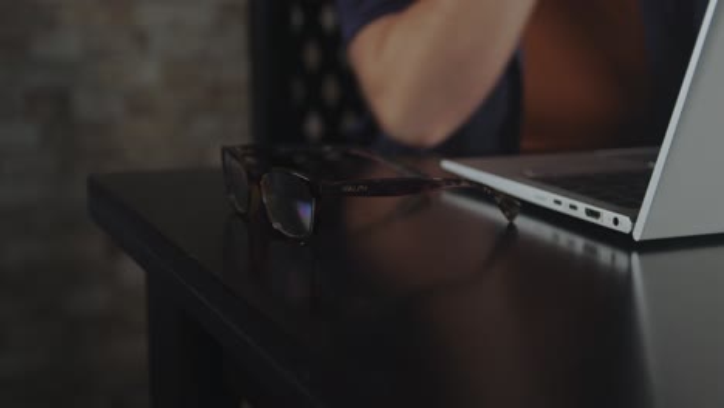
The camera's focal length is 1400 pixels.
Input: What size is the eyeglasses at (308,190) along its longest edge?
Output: About 186 mm.
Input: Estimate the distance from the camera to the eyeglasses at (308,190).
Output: About 841 mm.
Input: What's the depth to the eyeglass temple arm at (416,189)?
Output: About 898 mm.
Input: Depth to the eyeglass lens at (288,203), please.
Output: About 846 mm.
